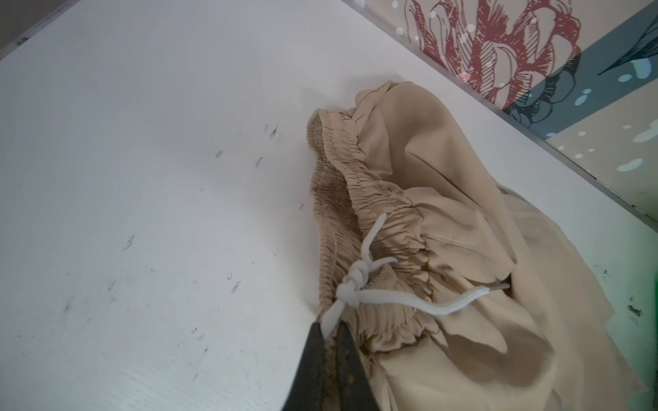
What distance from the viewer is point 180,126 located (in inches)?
9.28

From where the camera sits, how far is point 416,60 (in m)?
0.331

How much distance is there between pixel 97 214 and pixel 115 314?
8.2 cm

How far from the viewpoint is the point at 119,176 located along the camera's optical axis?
21.3 centimetres

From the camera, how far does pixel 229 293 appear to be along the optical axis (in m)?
0.213

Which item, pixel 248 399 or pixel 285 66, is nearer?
pixel 248 399

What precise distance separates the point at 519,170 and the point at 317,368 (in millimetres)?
391

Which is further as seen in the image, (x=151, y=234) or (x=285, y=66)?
(x=285, y=66)

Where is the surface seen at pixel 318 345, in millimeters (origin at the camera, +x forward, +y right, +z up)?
(79, -3, -46)

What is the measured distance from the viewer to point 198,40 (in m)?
0.261

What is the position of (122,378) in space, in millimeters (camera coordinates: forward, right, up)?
(183, -163, -132)

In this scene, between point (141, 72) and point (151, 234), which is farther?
point (141, 72)

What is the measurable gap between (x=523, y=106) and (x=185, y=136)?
475 millimetres

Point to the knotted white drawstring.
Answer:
(355, 284)

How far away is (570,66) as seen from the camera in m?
0.302

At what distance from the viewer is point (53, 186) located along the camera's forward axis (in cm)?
20.0

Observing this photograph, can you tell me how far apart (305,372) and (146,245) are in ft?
0.683

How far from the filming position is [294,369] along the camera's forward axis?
21.2 centimetres
